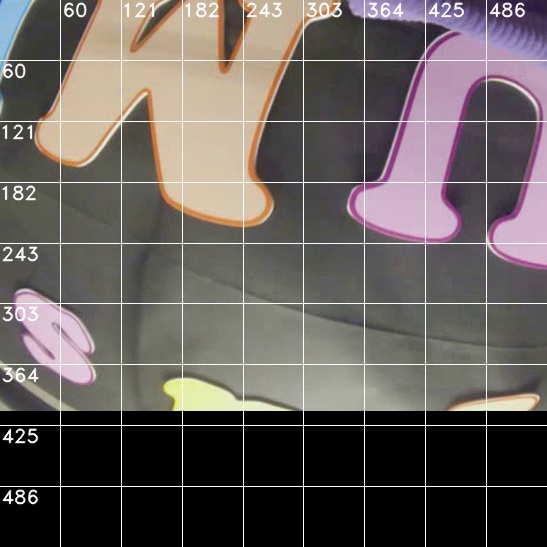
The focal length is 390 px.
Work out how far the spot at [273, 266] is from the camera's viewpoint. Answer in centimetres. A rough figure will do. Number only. 41
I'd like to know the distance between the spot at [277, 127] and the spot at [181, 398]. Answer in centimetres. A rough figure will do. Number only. 50
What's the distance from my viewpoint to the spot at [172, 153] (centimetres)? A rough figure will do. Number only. 39
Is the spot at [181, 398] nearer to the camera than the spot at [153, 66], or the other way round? spot at [153, 66]
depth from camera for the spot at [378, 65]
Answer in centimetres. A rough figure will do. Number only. 34
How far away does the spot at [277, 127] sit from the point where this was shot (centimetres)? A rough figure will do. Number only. 37
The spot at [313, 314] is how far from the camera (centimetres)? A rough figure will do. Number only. 42
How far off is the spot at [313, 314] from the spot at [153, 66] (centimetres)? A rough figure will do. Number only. 36
